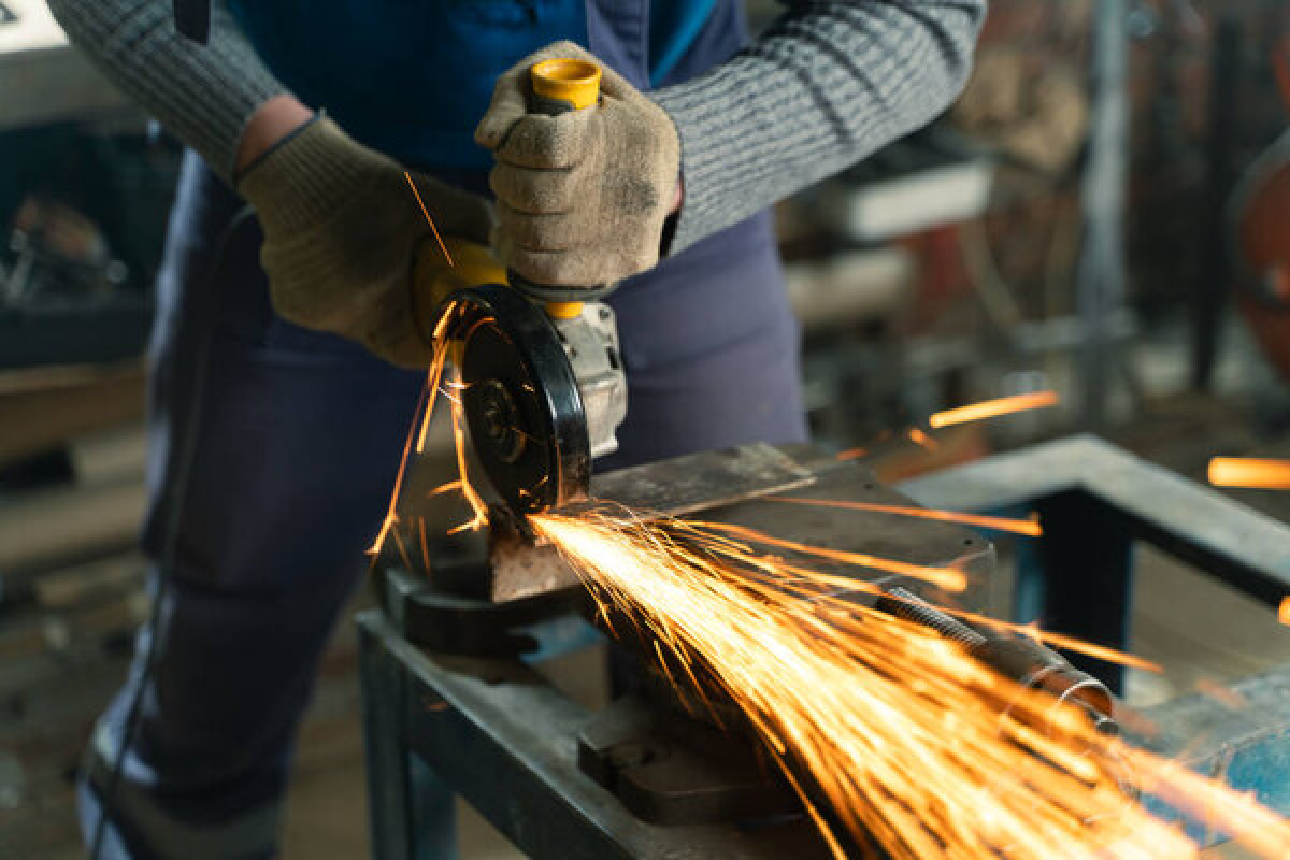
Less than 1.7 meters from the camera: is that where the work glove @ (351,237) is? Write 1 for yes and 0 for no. 1
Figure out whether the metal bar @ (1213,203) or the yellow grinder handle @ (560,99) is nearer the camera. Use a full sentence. Between the metal bar @ (1213,203) and the yellow grinder handle @ (560,99), the nearer to the camera turns out to be the yellow grinder handle.
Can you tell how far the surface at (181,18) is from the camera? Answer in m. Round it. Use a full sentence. The photo places the surface at (181,18) at a depth of 1.3 meters.
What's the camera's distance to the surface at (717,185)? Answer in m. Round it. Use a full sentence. The camera is separated from the surface at (717,185) by 1.2 meters.
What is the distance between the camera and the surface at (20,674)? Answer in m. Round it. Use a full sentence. Along the camera's viewing axis, the surface at (20,674) is 2.0 meters out.
